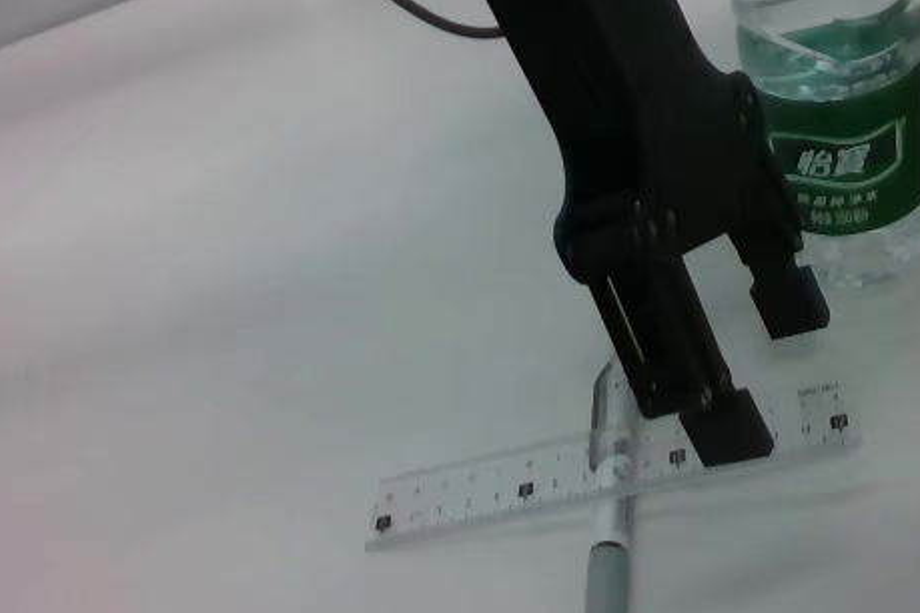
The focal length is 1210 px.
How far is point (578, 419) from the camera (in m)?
0.409
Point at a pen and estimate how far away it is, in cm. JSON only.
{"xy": [614, 413], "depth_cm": 39.4}
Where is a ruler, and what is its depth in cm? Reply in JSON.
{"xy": [544, 477], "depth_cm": 39.1}
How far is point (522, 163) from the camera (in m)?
0.535
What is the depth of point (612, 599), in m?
0.342
